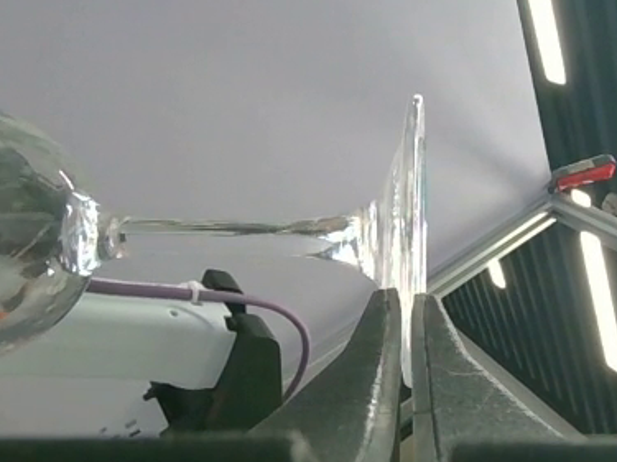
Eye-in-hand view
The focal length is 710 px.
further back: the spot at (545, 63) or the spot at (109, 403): The spot at (545, 63).
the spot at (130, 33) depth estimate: 75.0 centimeters.
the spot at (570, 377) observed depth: 464.3 centimeters.
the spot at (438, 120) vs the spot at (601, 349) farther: The spot at (601, 349).
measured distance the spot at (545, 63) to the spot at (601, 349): 192.5 centimeters.
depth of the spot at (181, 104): 79.6 centimeters.
